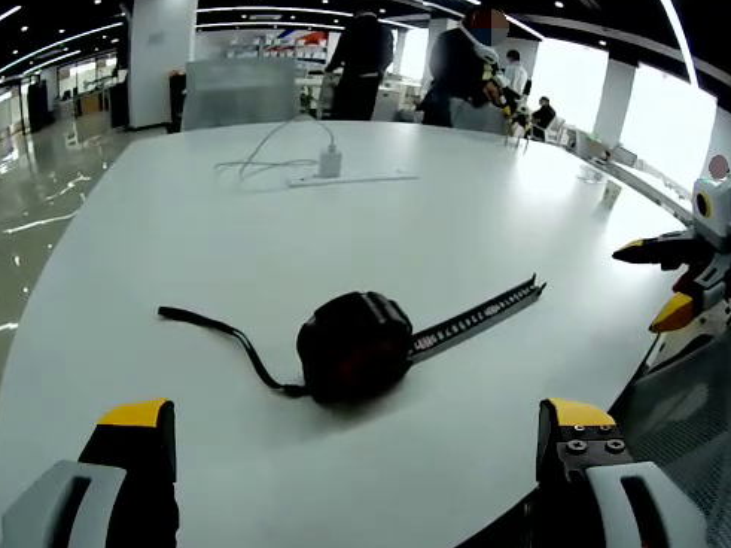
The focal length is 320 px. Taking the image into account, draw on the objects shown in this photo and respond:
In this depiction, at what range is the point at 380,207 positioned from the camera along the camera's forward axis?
21.04 inches

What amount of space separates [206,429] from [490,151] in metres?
1.210

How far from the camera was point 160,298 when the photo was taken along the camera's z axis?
30.0 centimetres

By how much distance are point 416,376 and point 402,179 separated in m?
0.490

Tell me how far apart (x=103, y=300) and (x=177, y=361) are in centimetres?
15.0

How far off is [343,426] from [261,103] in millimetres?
1188

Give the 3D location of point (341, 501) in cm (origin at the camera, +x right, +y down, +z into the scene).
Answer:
(-1.7, 16.0, 17.9)

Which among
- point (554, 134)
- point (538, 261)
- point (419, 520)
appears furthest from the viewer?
point (554, 134)

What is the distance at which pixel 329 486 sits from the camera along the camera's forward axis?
18.7cm

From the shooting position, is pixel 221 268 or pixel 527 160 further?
pixel 527 160

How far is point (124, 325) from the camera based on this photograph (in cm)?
26.0

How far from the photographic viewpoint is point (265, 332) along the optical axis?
291mm

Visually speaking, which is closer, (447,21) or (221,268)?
(221,268)

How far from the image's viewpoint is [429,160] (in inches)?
32.37

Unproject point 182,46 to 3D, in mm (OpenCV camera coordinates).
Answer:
(-2952, -3560, 3394)

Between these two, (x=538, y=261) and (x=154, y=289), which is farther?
(x=538, y=261)

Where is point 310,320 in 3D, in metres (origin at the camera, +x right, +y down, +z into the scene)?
(-0.039, 0.033, 0.220)

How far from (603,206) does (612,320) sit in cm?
68.9

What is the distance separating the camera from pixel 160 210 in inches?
17.54

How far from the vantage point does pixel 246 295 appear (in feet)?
1.069

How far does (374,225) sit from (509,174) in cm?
60.5

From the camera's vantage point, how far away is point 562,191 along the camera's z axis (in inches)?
32.71

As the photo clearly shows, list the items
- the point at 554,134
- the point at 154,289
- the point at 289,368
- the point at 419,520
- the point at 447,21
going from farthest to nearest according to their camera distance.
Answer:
the point at 447,21
the point at 554,134
the point at 154,289
the point at 289,368
the point at 419,520
